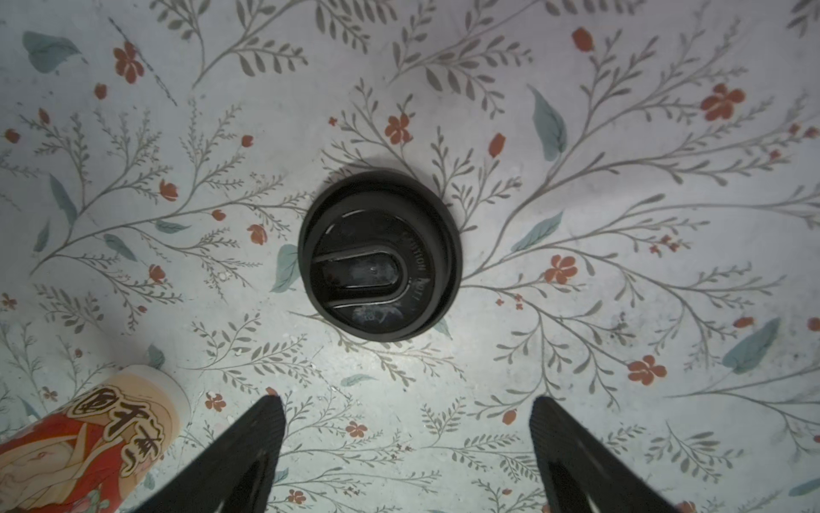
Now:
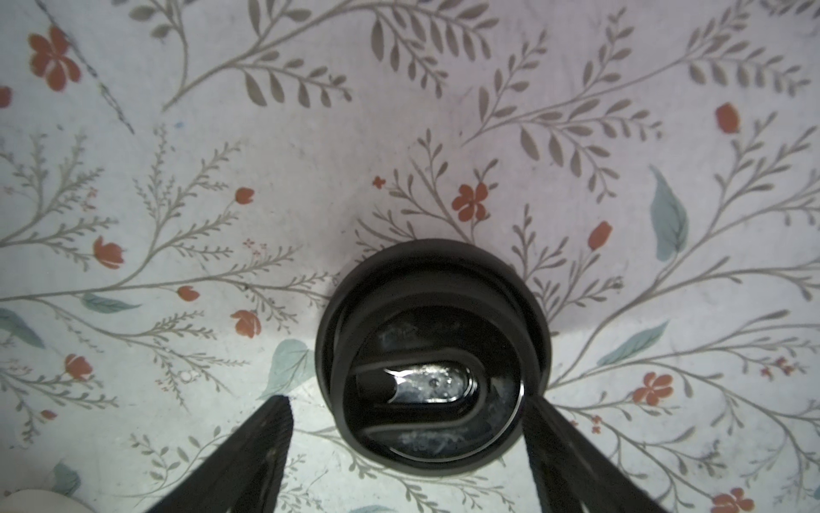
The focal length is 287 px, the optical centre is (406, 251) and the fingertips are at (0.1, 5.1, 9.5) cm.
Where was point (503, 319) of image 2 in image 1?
[409, 218]
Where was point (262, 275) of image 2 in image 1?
[264, 197]
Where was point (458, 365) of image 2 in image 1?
[388, 255]
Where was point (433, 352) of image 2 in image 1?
[367, 246]
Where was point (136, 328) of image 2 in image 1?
[189, 243]
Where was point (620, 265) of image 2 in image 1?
[517, 167]
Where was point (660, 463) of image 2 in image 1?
[577, 335]
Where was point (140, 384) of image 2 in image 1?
[195, 284]
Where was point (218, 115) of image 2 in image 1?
[226, 86]
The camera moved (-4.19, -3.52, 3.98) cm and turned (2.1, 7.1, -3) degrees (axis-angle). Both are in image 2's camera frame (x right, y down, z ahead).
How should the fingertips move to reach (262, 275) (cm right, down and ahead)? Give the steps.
Same point in image 1: (264, 197)
Lens distortion: small, but non-square pixels can throw off triangulation
Estimated depth ~ 11.0 cm
Right of the camera = (x - centre x) * depth / focal length = (262 - 406) * 11.0 / 287 = -5.5 cm
Down from the camera = (y - centre y) * depth / focal length = (275 - 251) * 11.0 / 287 = 0.9 cm
From the fingertips = (right, down, depth) - fingertips = (-5.5, 0.9, 11.0) - (0.1, 5.1, 9.5) = (-5.6, -4.2, 1.5) cm
Between the fingers? no
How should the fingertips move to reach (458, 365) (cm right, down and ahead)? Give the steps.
Same point in image 1: (388, 255)
Lens distortion: small, but non-square pixels can throw off triangulation
Estimated depth ~ 10.4 cm
Right of the camera ~ 1.9 cm
Down from the camera ~ 3.9 cm
From the fingertips = (right, down, depth) - fingertips = (1.9, 3.9, 10.4) - (0.1, 5.1, 9.5) = (1.8, -1.2, 0.9) cm
Between the fingers? maybe
